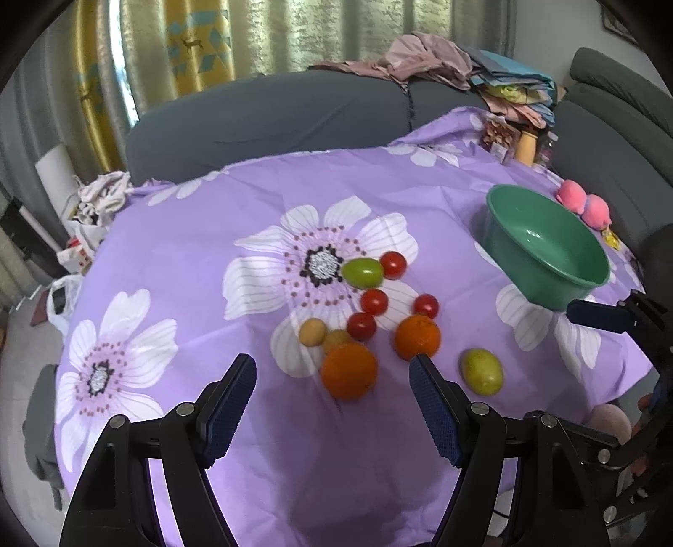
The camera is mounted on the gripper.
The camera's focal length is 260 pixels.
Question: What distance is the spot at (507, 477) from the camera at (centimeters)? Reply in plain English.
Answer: In this image, the depth of the spot at (507, 477) is roughly 13.3cm.

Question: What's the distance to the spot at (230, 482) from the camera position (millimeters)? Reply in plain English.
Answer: Seen from the camera, the spot at (230, 482) lies at a depth of 134mm.

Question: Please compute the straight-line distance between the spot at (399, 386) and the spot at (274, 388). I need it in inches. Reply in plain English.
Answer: The estimated distance from the spot at (274, 388) to the spot at (399, 386) is 4.1in.

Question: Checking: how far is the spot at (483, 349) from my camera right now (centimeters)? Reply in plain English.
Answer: The spot at (483, 349) is at a depth of 20.0cm.

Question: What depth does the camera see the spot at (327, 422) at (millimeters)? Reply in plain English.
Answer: The camera is separated from the spot at (327, 422) by 184mm.

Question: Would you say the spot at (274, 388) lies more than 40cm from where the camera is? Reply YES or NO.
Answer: NO

